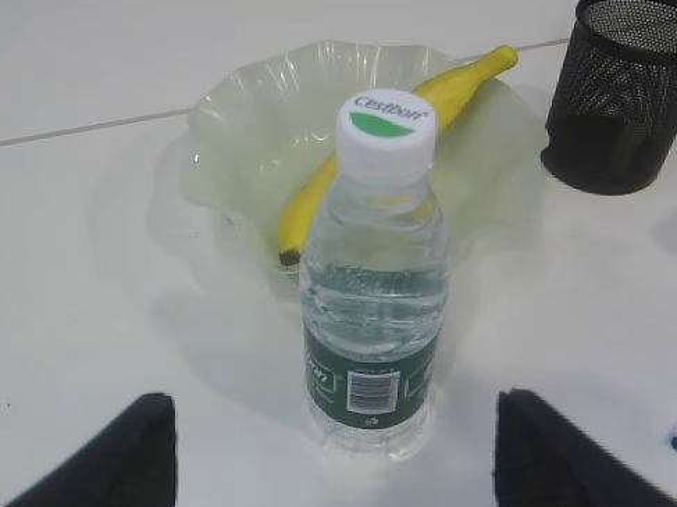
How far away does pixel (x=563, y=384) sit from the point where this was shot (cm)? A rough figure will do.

Roughly 36 centimeters from the viewpoint.

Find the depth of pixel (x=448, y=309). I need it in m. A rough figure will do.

About 0.39 meters from the camera.

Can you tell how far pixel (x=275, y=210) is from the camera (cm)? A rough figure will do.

I'd estimate 43 centimeters.

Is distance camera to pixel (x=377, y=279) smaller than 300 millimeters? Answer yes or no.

Yes.

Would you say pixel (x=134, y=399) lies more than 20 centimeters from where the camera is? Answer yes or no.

Yes.

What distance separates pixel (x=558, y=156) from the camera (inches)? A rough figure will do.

Around 18 inches.

